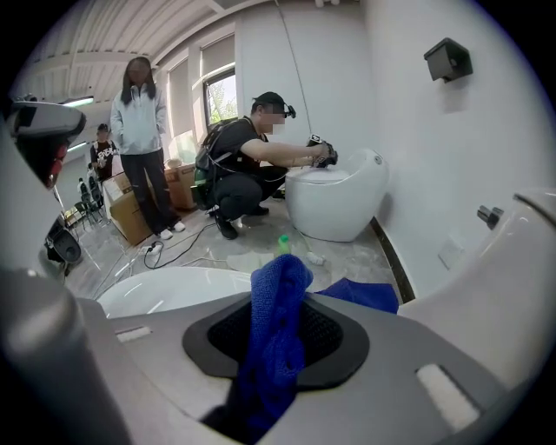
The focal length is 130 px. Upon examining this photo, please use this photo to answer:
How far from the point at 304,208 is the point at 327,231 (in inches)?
8.94

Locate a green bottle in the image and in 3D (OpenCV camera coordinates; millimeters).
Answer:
(282, 243), at (23, 95, 630)

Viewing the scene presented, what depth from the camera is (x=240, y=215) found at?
76.7 cm

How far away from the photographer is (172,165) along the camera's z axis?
46.08 inches

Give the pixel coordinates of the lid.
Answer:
(169, 292)

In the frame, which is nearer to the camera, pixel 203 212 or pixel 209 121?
pixel 203 212

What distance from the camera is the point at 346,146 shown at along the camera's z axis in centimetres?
117.3

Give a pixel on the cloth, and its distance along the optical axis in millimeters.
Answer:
(276, 335), 77 millimeters

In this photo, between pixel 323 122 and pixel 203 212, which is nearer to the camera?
pixel 323 122

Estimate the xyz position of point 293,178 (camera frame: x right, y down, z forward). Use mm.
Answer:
(98, -293, 815)

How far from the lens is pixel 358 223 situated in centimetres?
76.9

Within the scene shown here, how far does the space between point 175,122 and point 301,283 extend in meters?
3.221

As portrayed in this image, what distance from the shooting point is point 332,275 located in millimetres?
673

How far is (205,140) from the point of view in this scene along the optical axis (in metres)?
0.827

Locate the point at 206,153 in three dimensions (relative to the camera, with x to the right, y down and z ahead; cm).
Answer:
(-52.7, -52.1, 83.0)

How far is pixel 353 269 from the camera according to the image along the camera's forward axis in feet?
2.260

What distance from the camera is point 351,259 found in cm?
75.8

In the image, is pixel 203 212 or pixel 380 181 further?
pixel 203 212

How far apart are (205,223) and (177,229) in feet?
0.924

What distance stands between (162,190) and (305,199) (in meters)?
1.168
